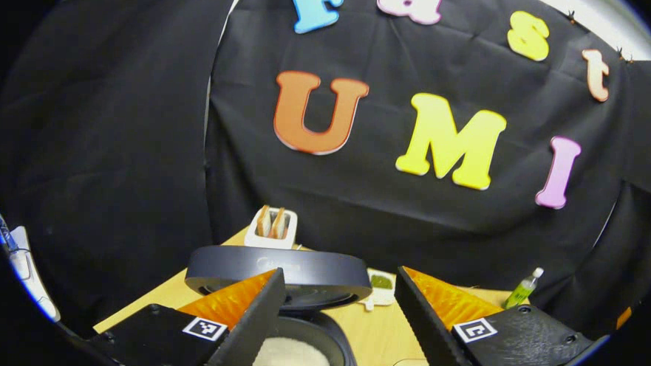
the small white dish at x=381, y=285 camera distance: 0.593 metres
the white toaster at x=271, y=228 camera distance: 0.604 metres
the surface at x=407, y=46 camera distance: 0.598 metres
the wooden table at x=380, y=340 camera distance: 0.409 metres
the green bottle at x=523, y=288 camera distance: 0.410 metres
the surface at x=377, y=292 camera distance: 0.561 metres
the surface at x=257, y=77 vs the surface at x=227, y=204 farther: the surface at x=227, y=204
